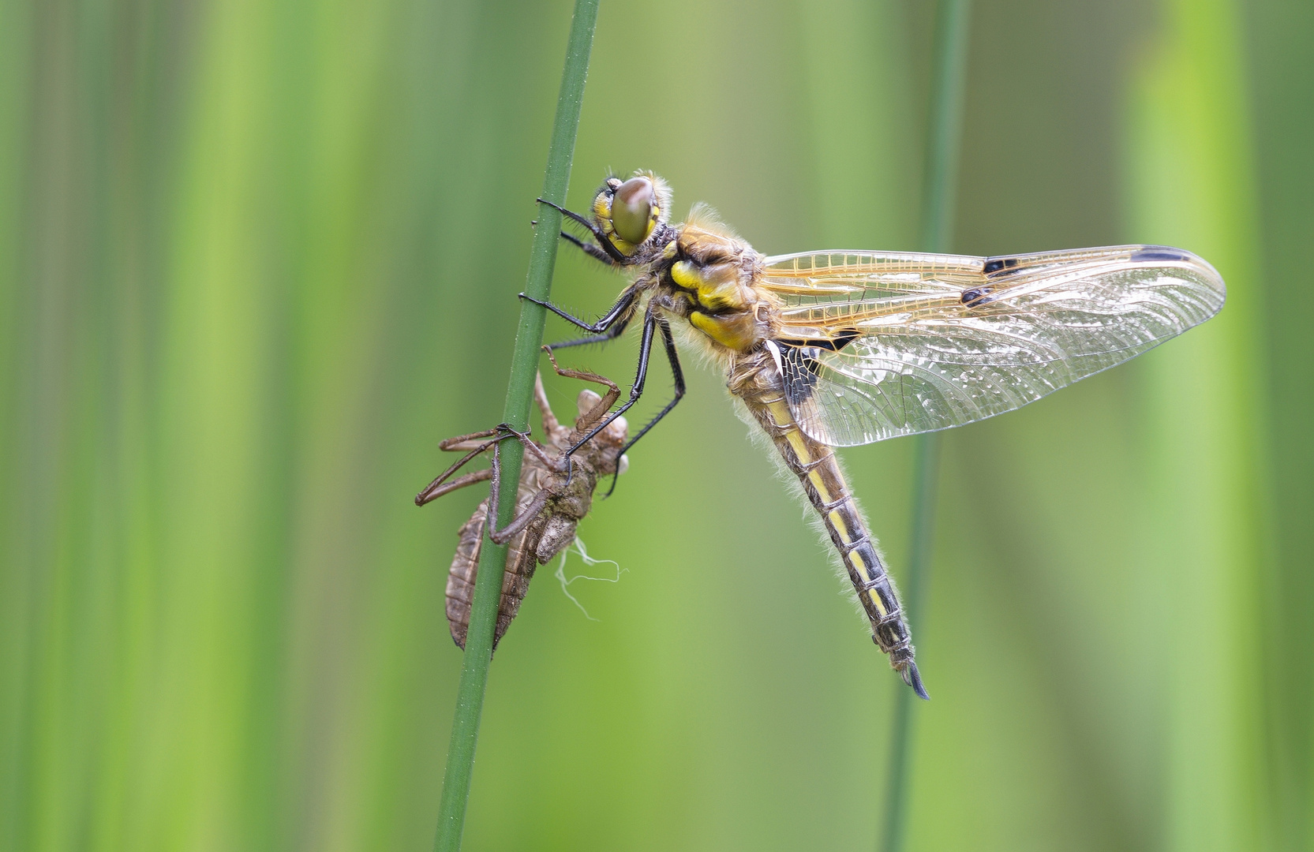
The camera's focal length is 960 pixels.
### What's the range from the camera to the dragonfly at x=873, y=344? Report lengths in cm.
7.5

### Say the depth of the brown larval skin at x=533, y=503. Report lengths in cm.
6.4

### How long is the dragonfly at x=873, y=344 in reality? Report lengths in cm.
5.1

